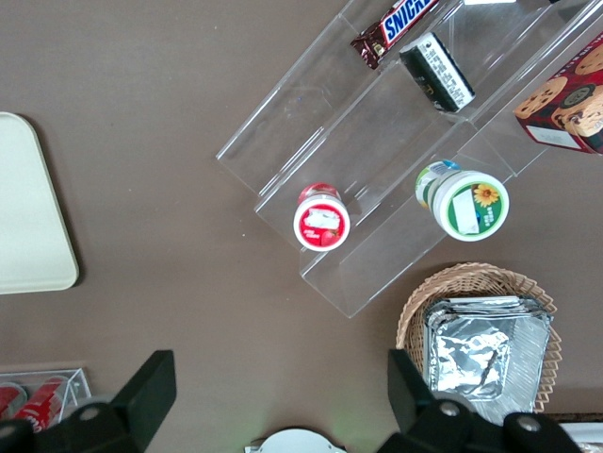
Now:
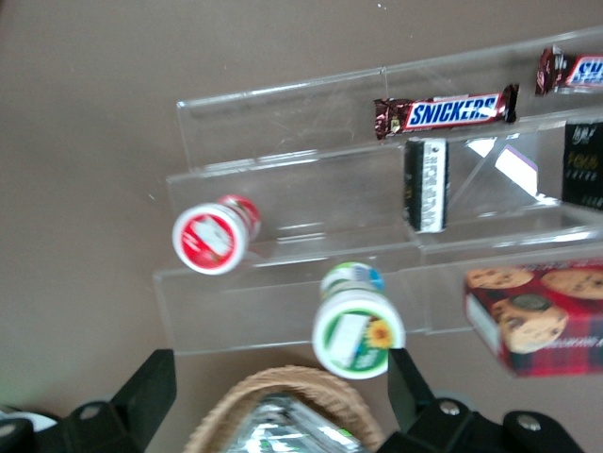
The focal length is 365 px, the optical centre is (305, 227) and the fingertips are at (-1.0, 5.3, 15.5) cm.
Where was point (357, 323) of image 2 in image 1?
[466, 198]
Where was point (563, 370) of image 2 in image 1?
out of view
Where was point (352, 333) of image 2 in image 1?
[468, 206]
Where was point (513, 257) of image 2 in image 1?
[541, 74]
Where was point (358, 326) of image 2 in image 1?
[468, 199]
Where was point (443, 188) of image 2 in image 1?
[453, 67]
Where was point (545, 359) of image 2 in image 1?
out of view
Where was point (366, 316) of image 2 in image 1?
[469, 188]
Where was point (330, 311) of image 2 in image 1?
[441, 205]
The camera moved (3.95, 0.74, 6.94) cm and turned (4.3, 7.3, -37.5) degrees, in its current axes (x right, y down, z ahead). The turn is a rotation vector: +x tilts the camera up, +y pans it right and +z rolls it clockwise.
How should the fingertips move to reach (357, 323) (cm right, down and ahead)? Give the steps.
In image 1: (466, 198)
Lens distortion: small
Without the rotation = (466, 198) rotated by (-4.3, -7.3, 37.5) degrees = (394, 310)
Disparity in x = 394 - 357 = 37 px
Pixels from centre = 394 - 305 = 89 px
Depth = (focal length * move right - pixels from centre * move ahead) / disparity = (365 * 3.95 - 89 * 6.94) / 37 = (1441.75 - 617.66) / 37 = 824.09 / 37 = 22.3 cm
Right of the camera = (x - centre x) * depth / focal length = (357 - 305) * 22.3 / 365 = 3.2 cm
Down from the camera = (y - centre y) * depth / focal length = (323 - 227) * 22.3 / 365 = 5.9 cm
Offset = (right, down, depth) - fingertips = (3.2, 5.9, 22.3) - (-1.0, 5.3, 15.5) = (4.2, 0.6, 6.8) cm
Would the fingertips close on that exact spot? no
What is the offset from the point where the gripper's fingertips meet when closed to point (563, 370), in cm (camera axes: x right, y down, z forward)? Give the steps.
In image 1: out of view, so can't triangulate
Depth by eye ~ 21.8 cm
Right of the camera ~ 15.6 cm
Down from the camera ~ 8.7 cm
Offset = (right, down, depth) - fingertips = (15.6, 8.7, 21.8) - (-1.0, 5.3, 15.5) = (16.6, 3.4, 6.3) cm
Would the fingertips close on that exact spot? no
